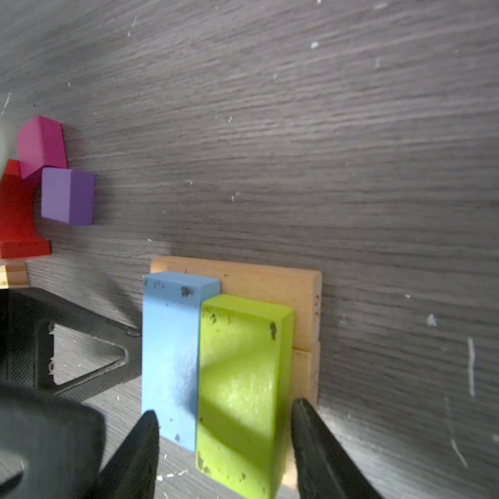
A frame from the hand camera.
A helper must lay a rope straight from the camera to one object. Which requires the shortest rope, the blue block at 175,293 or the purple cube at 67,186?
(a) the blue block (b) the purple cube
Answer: (a) the blue block
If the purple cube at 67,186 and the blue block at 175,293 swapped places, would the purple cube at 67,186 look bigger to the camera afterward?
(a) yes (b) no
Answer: (a) yes
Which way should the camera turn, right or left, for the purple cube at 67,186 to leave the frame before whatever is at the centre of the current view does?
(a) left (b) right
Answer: (b) right
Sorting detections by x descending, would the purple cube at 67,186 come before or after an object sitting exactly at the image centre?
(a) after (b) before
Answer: (a) after
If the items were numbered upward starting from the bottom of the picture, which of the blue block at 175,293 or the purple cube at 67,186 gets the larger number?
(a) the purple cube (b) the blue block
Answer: (a) the purple cube
